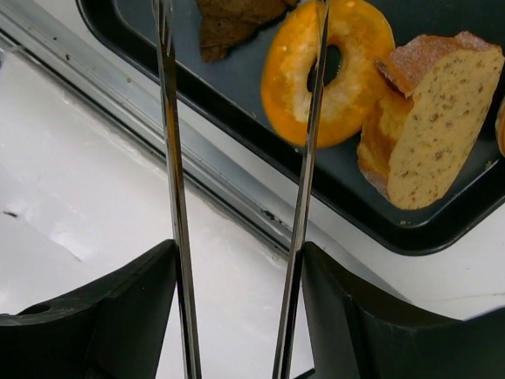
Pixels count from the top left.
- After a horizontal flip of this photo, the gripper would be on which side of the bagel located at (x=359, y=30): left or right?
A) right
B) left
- A
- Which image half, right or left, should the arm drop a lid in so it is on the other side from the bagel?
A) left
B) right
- A
